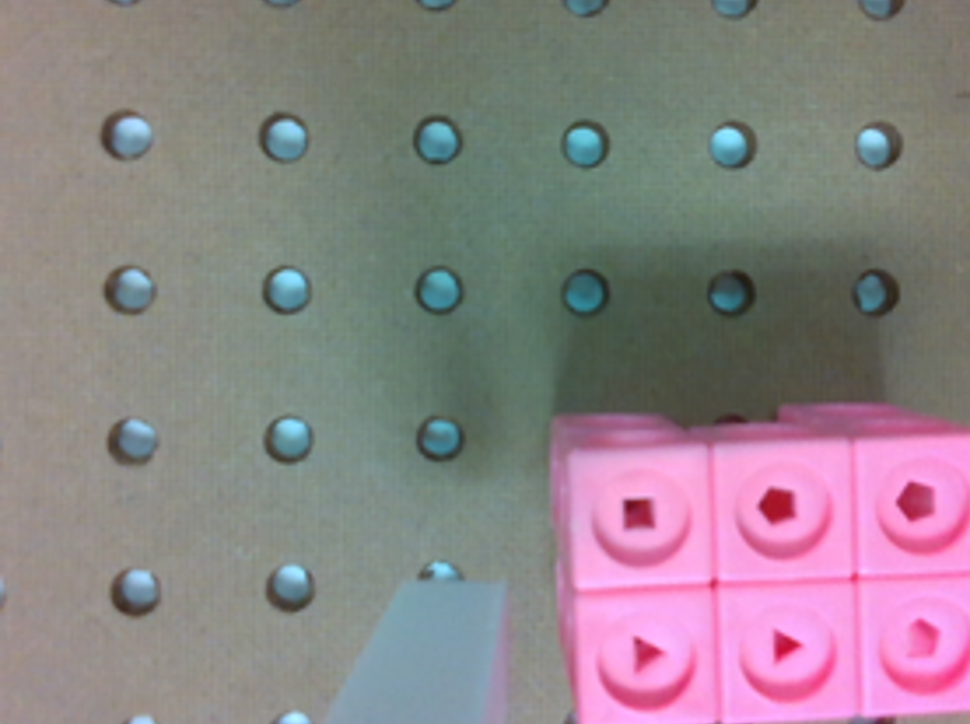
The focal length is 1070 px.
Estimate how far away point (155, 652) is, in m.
0.182
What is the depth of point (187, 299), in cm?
18.0
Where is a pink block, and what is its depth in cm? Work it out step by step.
Position in the image: (929, 627)
Edge pixels: (925, 580), (929, 713)
Apparent size = sqrt((929 - 925)**2 + (713 - 580)**2) = 133 px
Real size ~ 1.9 cm
Depth = focal length * real size / apparent size = 1070 * 1.9 / 133 = 15.3 cm
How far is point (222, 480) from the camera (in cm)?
18.1
